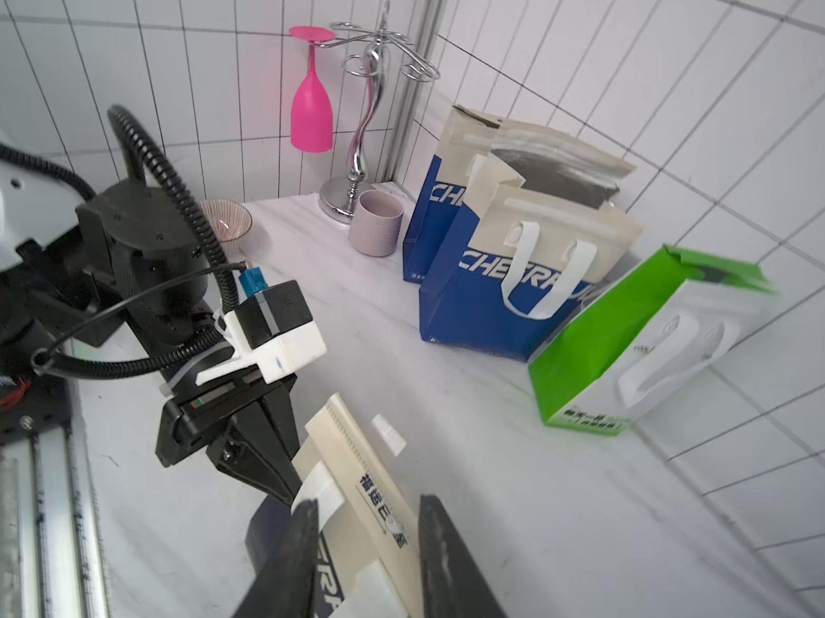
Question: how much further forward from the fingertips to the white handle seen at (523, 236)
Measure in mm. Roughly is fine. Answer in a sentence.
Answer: In the gripper's forward direction, the gap from the tips to the white handle seen at (523, 236) measures 381 millimeters.

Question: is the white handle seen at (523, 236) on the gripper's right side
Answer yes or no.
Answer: Yes

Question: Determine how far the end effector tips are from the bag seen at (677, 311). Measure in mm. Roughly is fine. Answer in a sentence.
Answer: The gap from the gripper tips to the bag seen at (677, 311) is around 431 millimeters.

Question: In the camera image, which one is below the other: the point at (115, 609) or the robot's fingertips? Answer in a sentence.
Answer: In the camera image, the point at (115, 609) is below the robot's fingertips.

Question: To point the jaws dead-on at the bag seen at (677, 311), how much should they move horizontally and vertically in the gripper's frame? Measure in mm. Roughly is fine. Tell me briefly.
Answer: It's 325 millimeters right and 73 millimeters down.

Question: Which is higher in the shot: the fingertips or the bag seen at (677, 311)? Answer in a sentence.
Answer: In the shot, the bag seen at (677, 311) appears higher than the fingertips.

